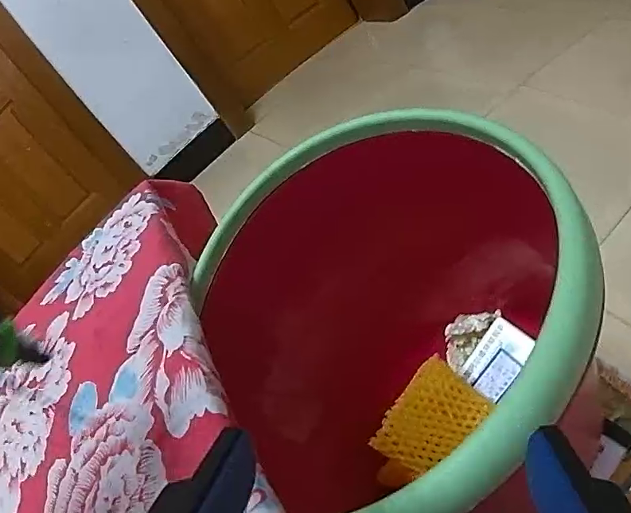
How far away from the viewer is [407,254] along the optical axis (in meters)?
0.363

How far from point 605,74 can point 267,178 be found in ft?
3.807

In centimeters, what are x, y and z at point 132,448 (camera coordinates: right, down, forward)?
(-9.1, 8.9, 21.2)

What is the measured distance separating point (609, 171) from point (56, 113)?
187.8cm

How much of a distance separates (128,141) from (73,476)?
5.585 ft

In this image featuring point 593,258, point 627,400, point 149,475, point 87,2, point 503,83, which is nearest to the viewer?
point 593,258

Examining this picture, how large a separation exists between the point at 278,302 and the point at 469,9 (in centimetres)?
185.4

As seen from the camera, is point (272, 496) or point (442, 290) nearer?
point (272, 496)

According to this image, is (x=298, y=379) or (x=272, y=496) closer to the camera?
(x=272, y=496)

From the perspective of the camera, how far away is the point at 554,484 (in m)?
0.086

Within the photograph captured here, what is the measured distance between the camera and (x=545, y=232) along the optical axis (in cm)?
25.9

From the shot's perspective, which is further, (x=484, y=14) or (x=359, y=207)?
(x=484, y=14)

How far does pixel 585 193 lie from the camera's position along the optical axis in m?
0.849

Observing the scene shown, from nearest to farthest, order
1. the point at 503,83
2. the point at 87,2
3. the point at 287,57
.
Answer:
the point at 503,83, the point at 87,2, the point at 287,57

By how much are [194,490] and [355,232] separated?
0.274 m

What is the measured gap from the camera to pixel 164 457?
196 millimetres

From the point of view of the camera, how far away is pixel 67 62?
1.489 metres

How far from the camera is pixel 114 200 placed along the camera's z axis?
1962mm

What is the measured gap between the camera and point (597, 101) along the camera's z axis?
100.6 centimetres

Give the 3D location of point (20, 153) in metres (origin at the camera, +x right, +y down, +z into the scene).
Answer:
(-1.228, -0.450, 1.725)

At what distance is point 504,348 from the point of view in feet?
1.204

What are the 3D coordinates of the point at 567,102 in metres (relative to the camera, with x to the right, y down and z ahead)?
(0.609, -0.403, 1.060)

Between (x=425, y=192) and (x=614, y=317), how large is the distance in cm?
54.2
